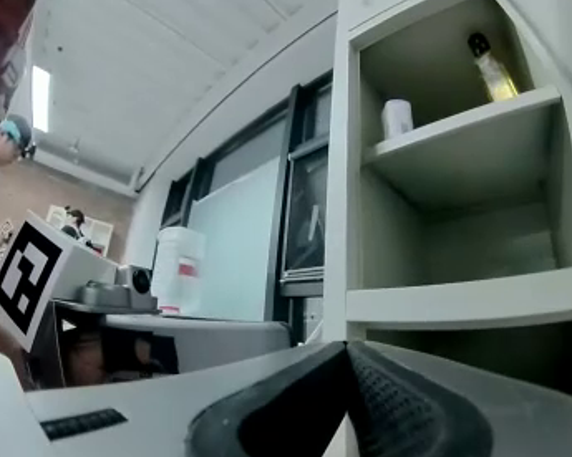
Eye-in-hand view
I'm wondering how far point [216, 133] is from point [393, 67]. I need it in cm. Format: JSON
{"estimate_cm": 259.8}
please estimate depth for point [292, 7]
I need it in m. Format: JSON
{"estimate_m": 1.530}
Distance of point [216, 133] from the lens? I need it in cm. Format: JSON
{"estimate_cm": 269.4}
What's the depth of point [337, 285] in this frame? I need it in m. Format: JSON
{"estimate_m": 0.255}
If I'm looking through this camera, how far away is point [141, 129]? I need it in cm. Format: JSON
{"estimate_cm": 320.6}
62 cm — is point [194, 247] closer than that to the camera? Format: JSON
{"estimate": false}
